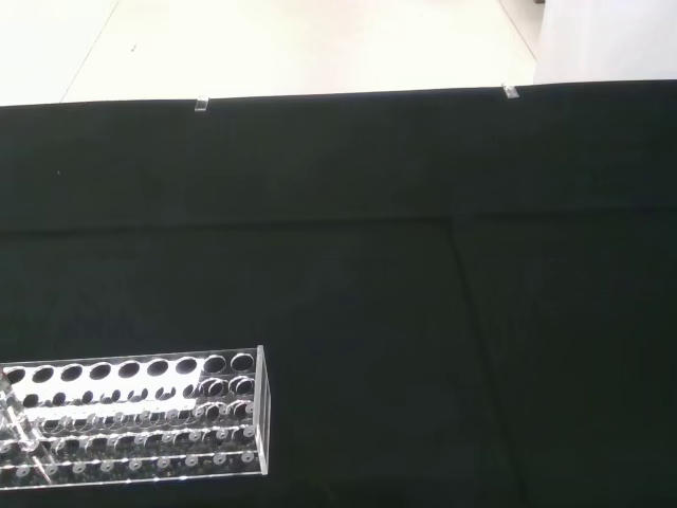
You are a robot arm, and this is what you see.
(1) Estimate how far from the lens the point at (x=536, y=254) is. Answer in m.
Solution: 0.750 metres
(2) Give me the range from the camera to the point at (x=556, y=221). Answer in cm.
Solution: 79.4 centimetres
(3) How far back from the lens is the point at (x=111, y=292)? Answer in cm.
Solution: 71.4 centimetres
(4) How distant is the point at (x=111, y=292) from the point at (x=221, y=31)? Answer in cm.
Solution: 211.0 centimetres
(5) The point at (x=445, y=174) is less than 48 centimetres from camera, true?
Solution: no
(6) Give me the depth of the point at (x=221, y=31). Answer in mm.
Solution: 2592 millimetres
